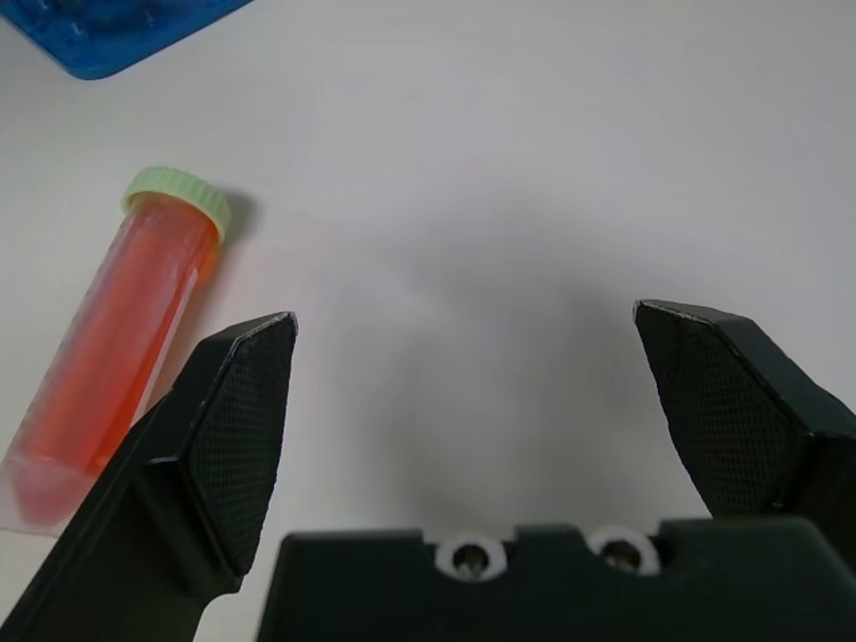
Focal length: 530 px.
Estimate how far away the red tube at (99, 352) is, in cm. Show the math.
Actual span: about 2.9 cm
Edge pixels: (65, 337), (156, 378)
Apparent span = sqrt((156 - 65)^2 + (378 - 337)^2) = 100 px
Depth = focal length * actual span / apparent span = 530 * 2.9 / 100 = 15.4 cm
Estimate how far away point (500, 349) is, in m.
0.163
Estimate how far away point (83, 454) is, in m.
0.141
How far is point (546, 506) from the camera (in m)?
0.134
